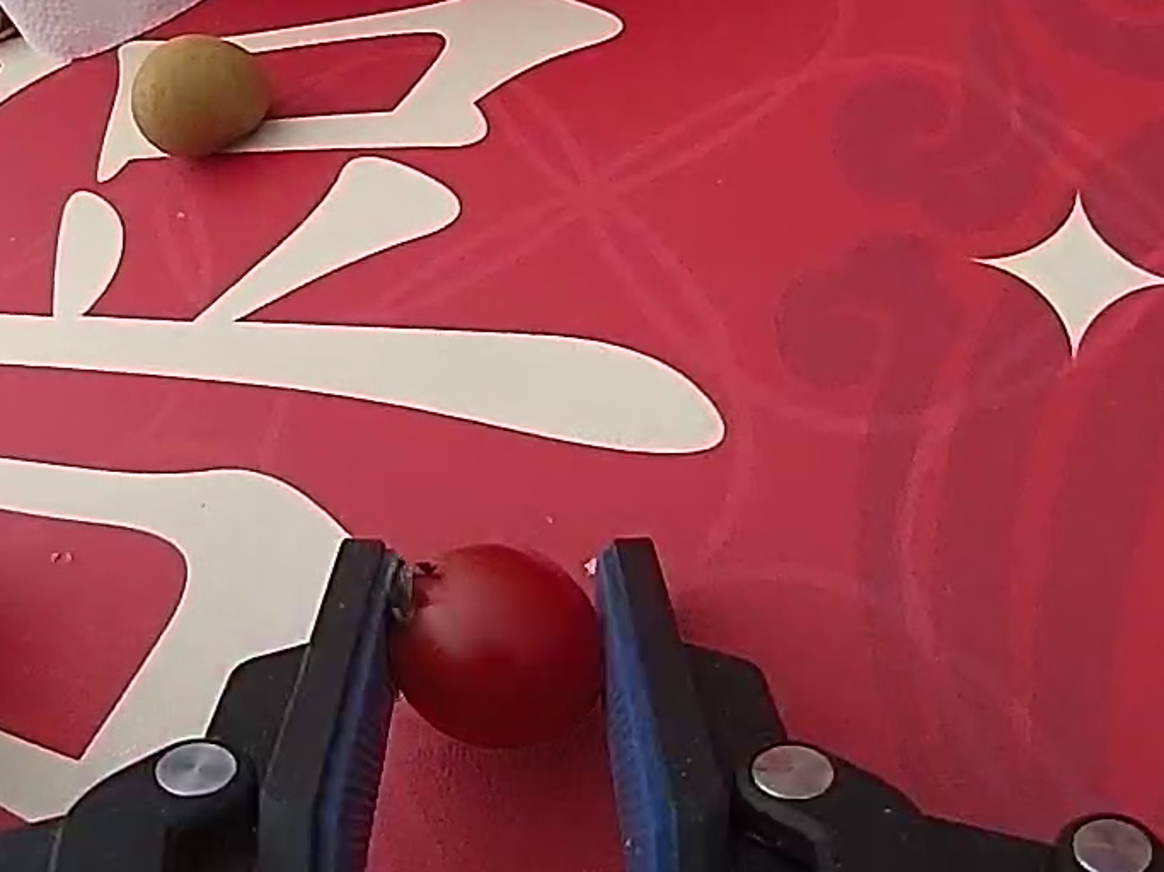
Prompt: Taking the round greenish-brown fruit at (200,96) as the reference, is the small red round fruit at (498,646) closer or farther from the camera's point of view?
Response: closer

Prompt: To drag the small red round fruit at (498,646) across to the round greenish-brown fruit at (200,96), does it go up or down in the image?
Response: up

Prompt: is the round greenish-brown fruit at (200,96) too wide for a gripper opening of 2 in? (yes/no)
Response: no

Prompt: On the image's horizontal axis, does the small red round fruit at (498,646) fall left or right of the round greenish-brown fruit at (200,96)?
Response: right

